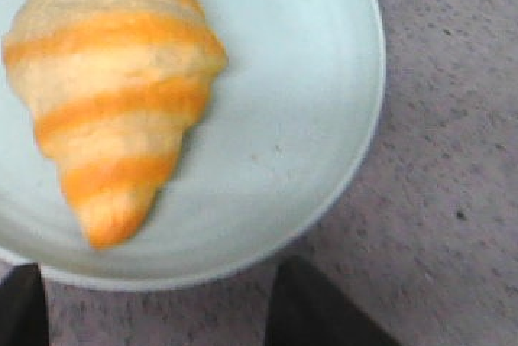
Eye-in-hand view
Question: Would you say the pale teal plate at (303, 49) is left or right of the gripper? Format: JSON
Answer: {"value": "right"}

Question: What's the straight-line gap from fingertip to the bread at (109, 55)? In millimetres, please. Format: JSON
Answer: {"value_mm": 145}

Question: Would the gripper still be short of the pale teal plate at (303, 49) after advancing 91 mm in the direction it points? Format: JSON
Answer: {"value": true}

